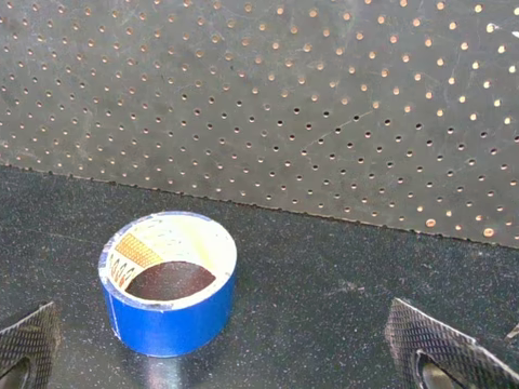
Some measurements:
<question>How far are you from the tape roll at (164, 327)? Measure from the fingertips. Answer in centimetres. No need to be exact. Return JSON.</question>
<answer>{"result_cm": 12}</answer>
